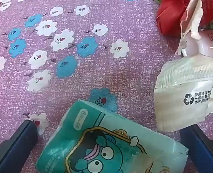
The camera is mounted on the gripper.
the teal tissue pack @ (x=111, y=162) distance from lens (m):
0.08
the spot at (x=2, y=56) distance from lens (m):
0.15
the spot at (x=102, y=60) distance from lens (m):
0.14
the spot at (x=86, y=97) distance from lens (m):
0.13
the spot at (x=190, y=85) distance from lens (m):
0.09
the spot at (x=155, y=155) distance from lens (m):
0.08
